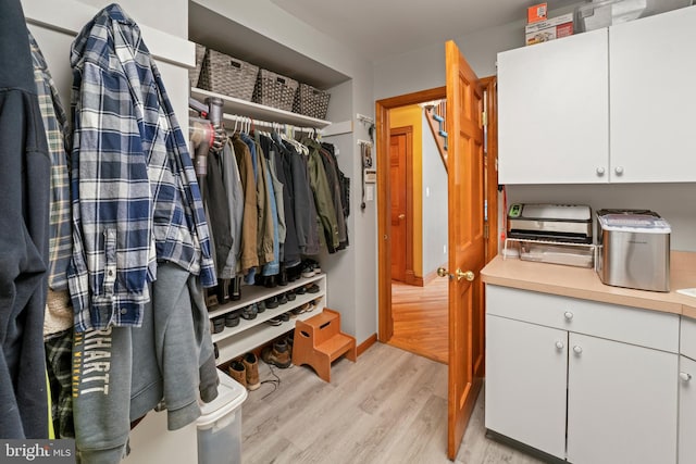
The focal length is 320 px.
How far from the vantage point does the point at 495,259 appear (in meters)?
1.89

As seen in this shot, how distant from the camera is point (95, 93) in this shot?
2.39 feet

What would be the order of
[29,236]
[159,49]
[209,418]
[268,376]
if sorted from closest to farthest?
[29,236] → [159,49] → [209,418] → [268,376]

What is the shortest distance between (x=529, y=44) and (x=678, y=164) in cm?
91

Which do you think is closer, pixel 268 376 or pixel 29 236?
pixel 29 236

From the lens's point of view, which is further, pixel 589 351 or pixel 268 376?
pixel 268 376

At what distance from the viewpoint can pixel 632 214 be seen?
1.46 m

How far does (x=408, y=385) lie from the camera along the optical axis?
2.17 metres

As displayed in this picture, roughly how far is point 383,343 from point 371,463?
125 centimetres

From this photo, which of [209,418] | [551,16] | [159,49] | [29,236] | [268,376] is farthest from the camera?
[268,376]

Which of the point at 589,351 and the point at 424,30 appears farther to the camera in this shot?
the point at 424,30

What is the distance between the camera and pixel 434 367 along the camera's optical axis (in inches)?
93.6

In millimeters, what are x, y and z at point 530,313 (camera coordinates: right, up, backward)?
(830, -372, -1452)

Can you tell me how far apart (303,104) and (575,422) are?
2.37 m

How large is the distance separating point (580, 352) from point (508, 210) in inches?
37.9

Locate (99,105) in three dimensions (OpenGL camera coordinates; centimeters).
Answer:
(-57, 29, -73)

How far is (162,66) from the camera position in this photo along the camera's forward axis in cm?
100

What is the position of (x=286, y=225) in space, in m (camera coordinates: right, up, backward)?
(-0.38, 0.04, -1.95)

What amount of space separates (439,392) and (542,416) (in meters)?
0.70

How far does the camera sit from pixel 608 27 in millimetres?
1464

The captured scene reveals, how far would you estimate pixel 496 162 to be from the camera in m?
2.07

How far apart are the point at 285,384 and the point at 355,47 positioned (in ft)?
8.08

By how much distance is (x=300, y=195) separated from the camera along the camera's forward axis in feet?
6.62
